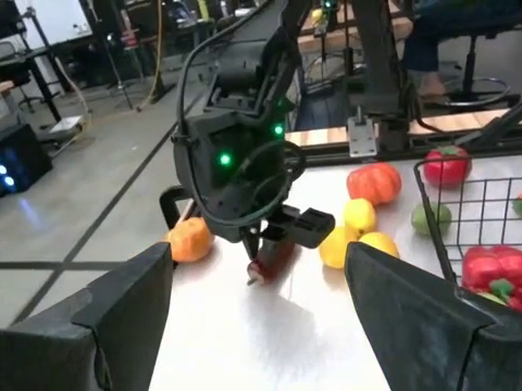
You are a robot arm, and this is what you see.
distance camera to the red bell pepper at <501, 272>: 360 mm
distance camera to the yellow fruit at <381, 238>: 449 mm
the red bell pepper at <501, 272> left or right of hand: right
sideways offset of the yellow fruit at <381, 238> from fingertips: right: 186 mm
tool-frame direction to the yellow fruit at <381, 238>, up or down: down
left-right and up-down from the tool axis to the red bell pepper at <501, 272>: right: 273 mm, down: 138 mm
